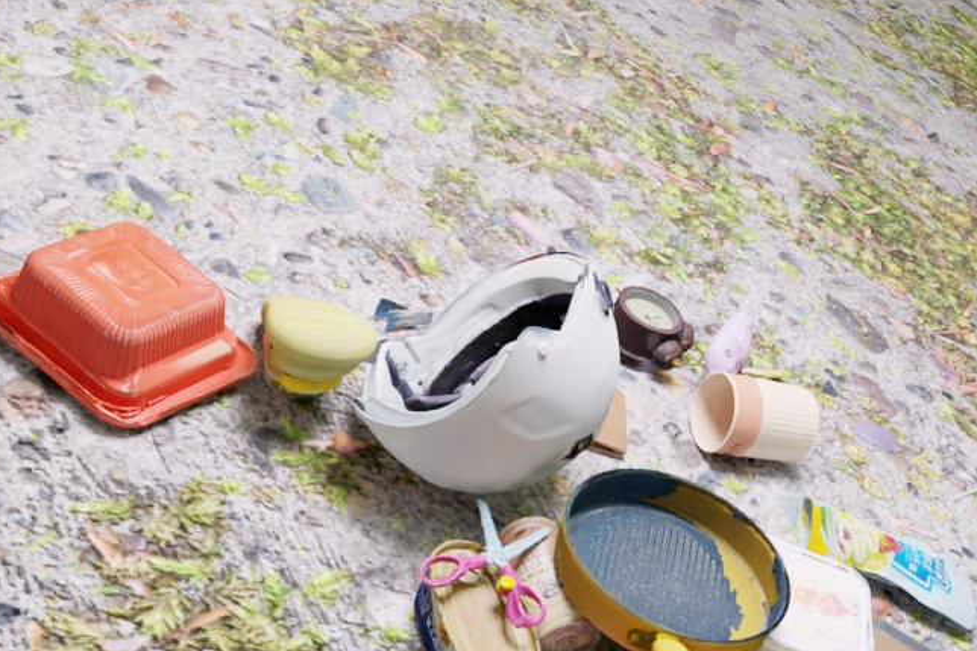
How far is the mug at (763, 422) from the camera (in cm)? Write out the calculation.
Edge pixels: (690, 409), (820, 423)
Real size across the view ≈ 13.5 cm
Apparent size = √((820 - 690)² + (423 - 409)²) = 131 px
Focal length ≈ 1390 px
Distance = focal length · real size / apparent size = 1390 · 13.5 / 131 = 143.2 cm
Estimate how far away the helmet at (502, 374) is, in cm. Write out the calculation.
Edge pixels: (378, 441), (609, 293)
Real size across the view ≈ 23.5 cm
Apparent size = √((609 - 378)² + (441 - 293)²) = 274 px
Distance = focal length · real size / apparent size = 1390 · 23.5 / 274 = 119.2 cm
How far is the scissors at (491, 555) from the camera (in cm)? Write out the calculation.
Edge pixels: (420, 564), (544, 618)
Real size across the view ≈ 10.4 cm
Apparent size = √((544 - 420)² + (618 - 564)²) = 135 px
Distance = focal length · real size / apparent size = 1390 · 10.4 / 135 = 107.1 cm
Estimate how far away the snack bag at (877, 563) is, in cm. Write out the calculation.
Edge pixels: (800, 513), (975, 604)
Real size across the view ≈ 19.5 cm
Apparent size = √((975 - 800)² + (604 - 513)²) = 197 px
Distance = focal length · real size / apparent size = 1390 · 19.5 / 197 = 137.6 cm
